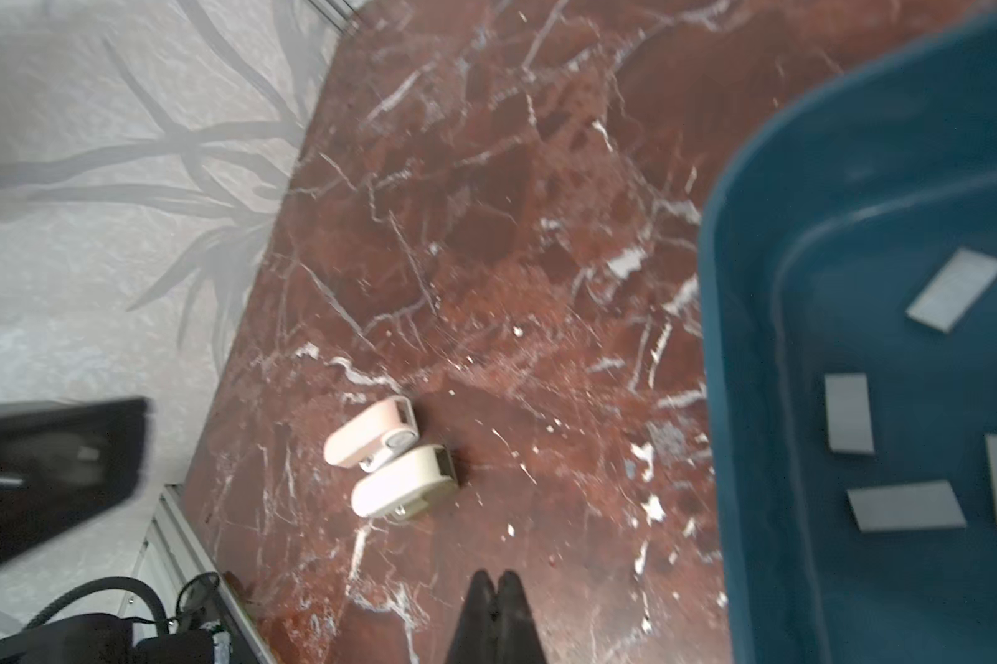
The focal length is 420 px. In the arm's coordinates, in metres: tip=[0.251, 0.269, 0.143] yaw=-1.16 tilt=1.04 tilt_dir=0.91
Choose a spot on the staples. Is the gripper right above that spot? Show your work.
Staples: at (848, 412)
Going straight down, the gripper lands at: (671, 561)
Offset right in the image ≈ 0.076 m
Offset up in the image ≈ 0.050 m
Image right, in the arm's axes = (cos(yaw), sin(yaw)) = (cos(-1.16), sin(-1.16)) = (0.399, -0.917)
Image up, in the arm's axes = (-sin(yaw), cos(yaw)) = (0.917, 0.399)
Move = offset right × image right + offset up × image up = 0.076 × (0.399, -0.917) + 0.050 × (0.917, 0.399) = (0.076, -0.050) m
New position = tip + move = (0.251, 0.269) + (0.076, -0.050) = (0.327, 0.219) m
Length of the move = √(0.076² + (-0.050)²) = 0.091 m
Lined up (within 0.02 m)? 0.091 ≥ 0.02, so no
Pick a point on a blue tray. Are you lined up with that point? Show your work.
Blue tray: at (722, 361)
Going straight down, the gripper lands at: (671, 561)
Offset right in the image ≈ 0.046 m
Offset up in the image ≈ 0.058 m
Image right, in the arm's axes = (cos(yaw), sin(yaw)) = (cos(-1.16), sin(-1.16)) = (0.399, -0.917)
Image up, in the arm's axes = (-sin(yaw), cos(yaw)) = (0.917, 0.399)
Move = offset right × image right + offset up × image up = 0.046 × (0.399, -0.917) + 0.058 × (0.917, 0.399) = (0.072, -0.019) m
New position = tip + move = (0.251, 0.269) + (0.072, -0.019) = (0.323, 0.250) m
Length of the move = √(0.072² + (-0.019)²) = 0.074 m
Lined up (within 0.02 m)? 0.074 ≥ 0.02, so no
